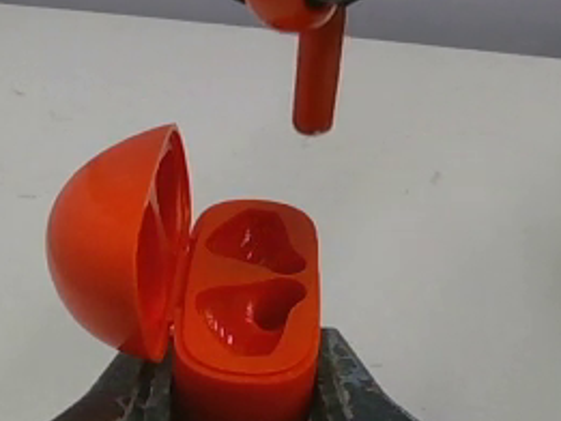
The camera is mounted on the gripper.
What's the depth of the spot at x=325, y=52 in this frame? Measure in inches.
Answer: 4.6
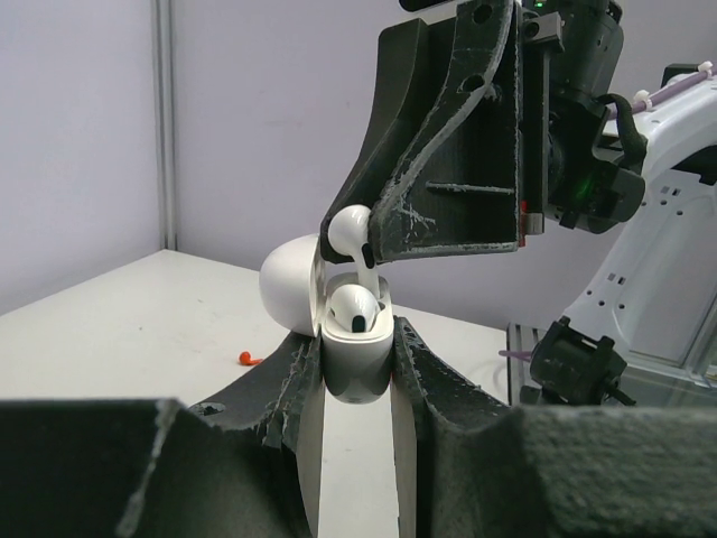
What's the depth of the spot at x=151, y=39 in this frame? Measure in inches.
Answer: 31.3
